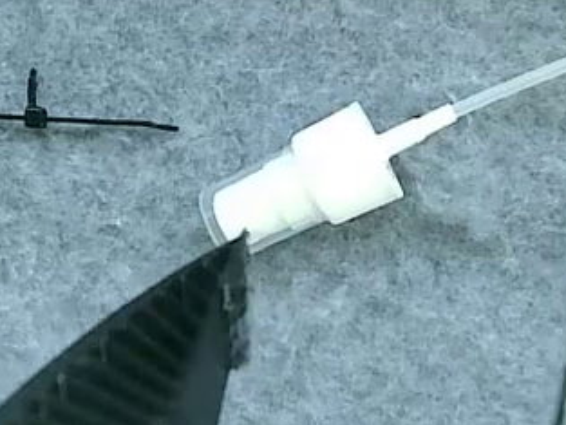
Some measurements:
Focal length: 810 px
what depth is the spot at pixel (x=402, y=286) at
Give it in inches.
7.6 in
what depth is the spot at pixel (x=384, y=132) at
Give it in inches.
7.1 in
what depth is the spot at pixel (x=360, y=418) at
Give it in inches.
7.9 in
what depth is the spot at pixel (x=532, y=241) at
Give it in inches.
7.4 in
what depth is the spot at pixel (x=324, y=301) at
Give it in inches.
7.7 in
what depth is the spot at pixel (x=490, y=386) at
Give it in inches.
7.7 in
